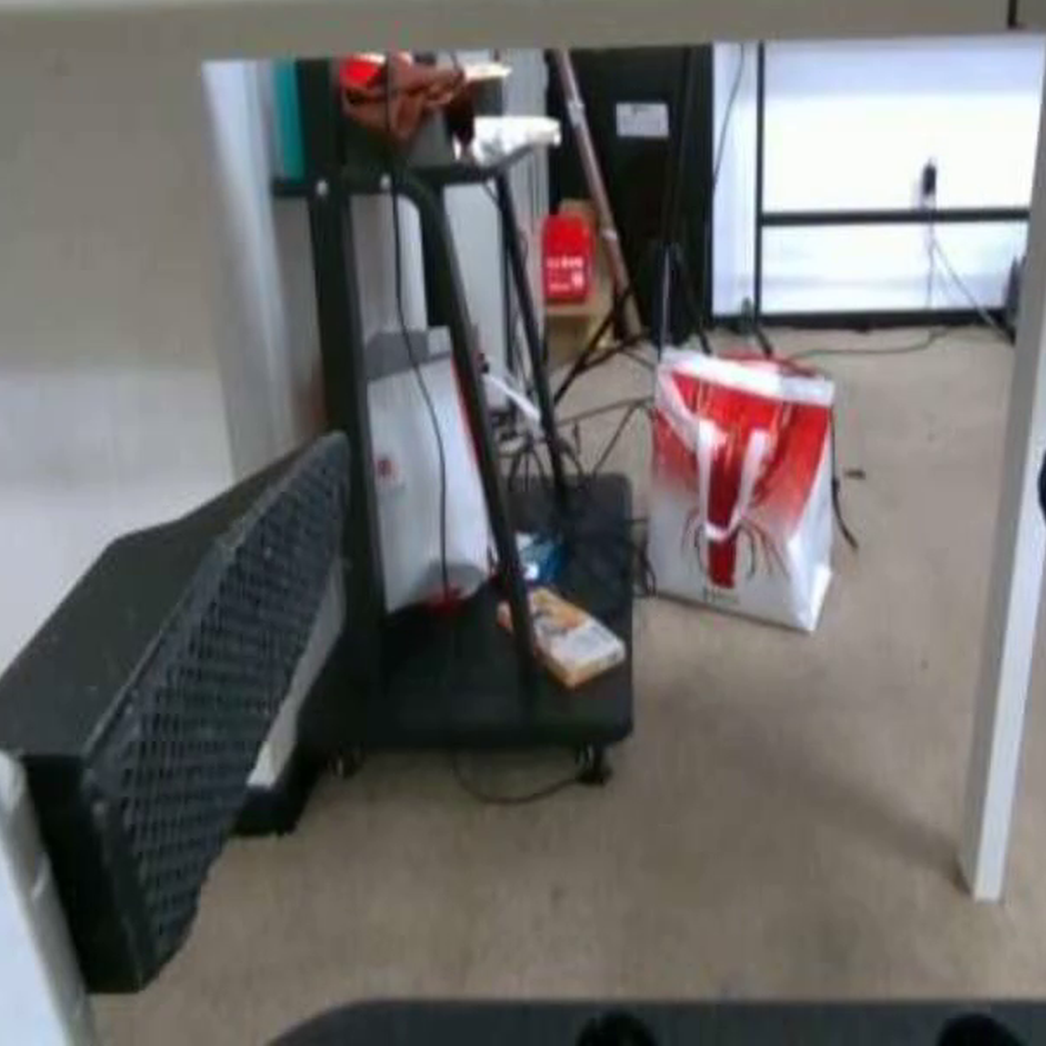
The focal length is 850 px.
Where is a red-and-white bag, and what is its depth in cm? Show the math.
Position in the image: (740, 425)
Endpoints: (652, 486), (830, 493)
Size in pixels = √((830 - 652)² + (493 - 486)²) = 178 px
True size ≈ 28.8 cm
Distance from the camera = focal length × true size / size in pixels = 850 × 28.8 / 178 = 137.5 cm
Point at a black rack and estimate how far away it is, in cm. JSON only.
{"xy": [418, 679], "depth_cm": 110.6}
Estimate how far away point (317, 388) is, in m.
1.127
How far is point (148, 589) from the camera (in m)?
0.080
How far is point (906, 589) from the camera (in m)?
1.462
